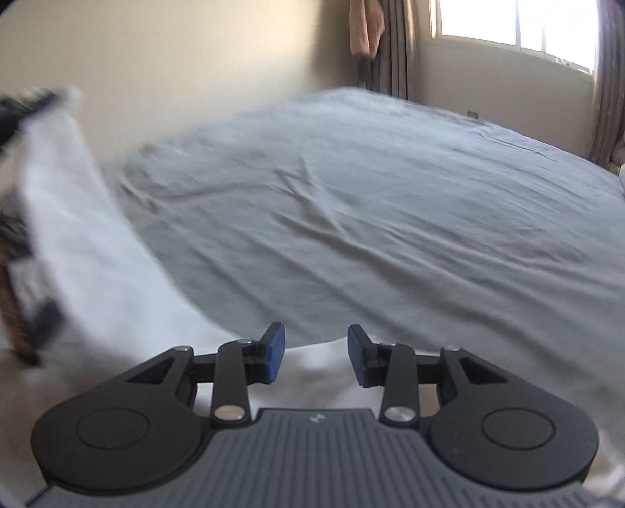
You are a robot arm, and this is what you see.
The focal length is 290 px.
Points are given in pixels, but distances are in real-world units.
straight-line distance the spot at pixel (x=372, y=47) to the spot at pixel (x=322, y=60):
0.41 m
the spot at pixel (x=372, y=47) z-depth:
1.74 m
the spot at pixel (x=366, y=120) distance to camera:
0.88 m
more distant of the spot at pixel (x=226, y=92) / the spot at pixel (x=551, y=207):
The spot at pixel (x=226, y=92)
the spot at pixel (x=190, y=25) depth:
1.12 m
